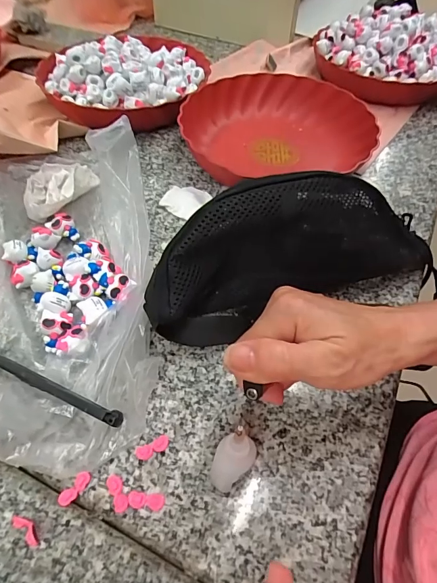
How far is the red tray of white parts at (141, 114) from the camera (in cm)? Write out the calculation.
Endpoints: (46, 97), (210, 62)
Physical size ≈ 25.0 cm
Size in pixels = √((210 − 46)² + (97 − 62)²) = 168 px
Focal length ≈ 380 px
Depth = focal length × physical size ÷ size in pixels = 380 × 25.0 ÷ 168 = 56.5 cm
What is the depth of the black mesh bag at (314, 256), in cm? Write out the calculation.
Endpoints: (145, 294), (413, 215)
Physical size ≈ 24.4 cm
Size in pixels = √((413 − 145)² + (294 − 215)²) = 279 px
Depth = focal length × physical size ÷ size in pixels = 380 × 24.4 ÷ 279 = 33.2 cm
